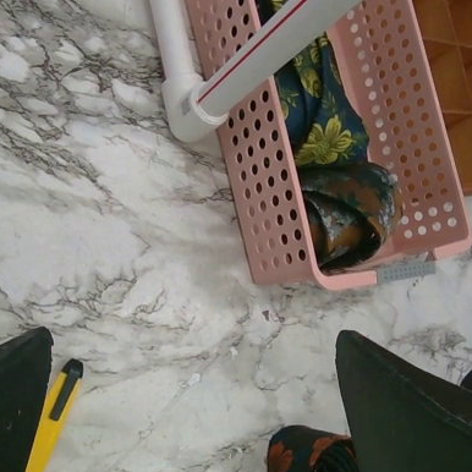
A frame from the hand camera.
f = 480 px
The side offset from the fingertips to the yellow utility knife located at (65, 390) works out to 8.7 centimetres to the left.
The approach-axis offset between the TCP and the yellow utility knife located at (65, 390) is 5.9 centimetres.
